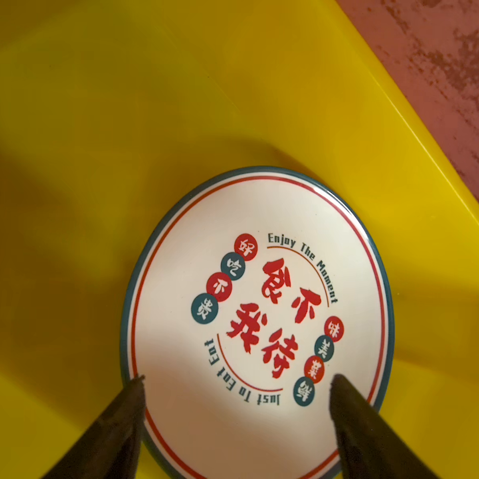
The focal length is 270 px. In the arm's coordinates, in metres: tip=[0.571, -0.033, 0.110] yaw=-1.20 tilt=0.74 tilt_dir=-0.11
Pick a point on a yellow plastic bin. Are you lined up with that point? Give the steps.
Yellow plastic bin: at (45, 118)
Going straight down, the gripper lands at: (184, 349)
Offset right in the picture ≈ -0.086 m
Offset up in the picture ≈ 0.129 m
Picture right, in the arm's axes = (cos(yaw), sin(yaw)) = (cos(-1.20), sin(-1.20)) = (0.362, -0.932)
Picture up, in the arm's axes = (-sin(yaw), cos(yaw)) = (0.932, 0.362)
Move = offset right × picture right + offset up × picture up = -0.086 × (0.362, -0.932) + 0.129 × (0.932, 0.362) = (0.089, 0.127) m
Target = tip + move = (0.571, -0.033) + (0.089, 0.127) = (0.660, 0.094) m
Length of the move = √(0.089² + 0.127²) = 0.155 m
Lined up (within 0.02 m)? 0.155 ≥ 0.02, so no
